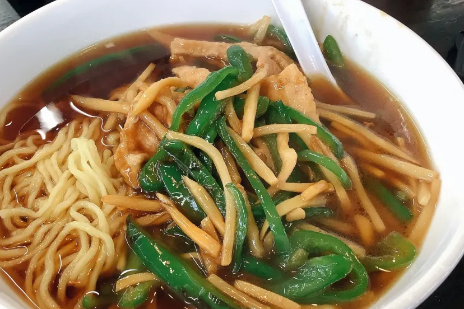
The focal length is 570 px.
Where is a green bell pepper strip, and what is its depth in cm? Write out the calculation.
Position in the image: (258, 189)
Edge pixels: (219, 118), (289, 251)
Size in the image = sqrt((289 - 219)^2 + (251 - 118)^2) = 150 px
True size ≈ 5.4 cm
Distance from the camera = focal length * true size / size in the image = 570 * 5.4 / 150 = 20.5 cm
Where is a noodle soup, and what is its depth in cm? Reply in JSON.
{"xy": [202, 192], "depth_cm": 21.0}
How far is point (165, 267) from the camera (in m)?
0.20
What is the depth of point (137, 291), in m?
0.20
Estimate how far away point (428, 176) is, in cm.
22.7
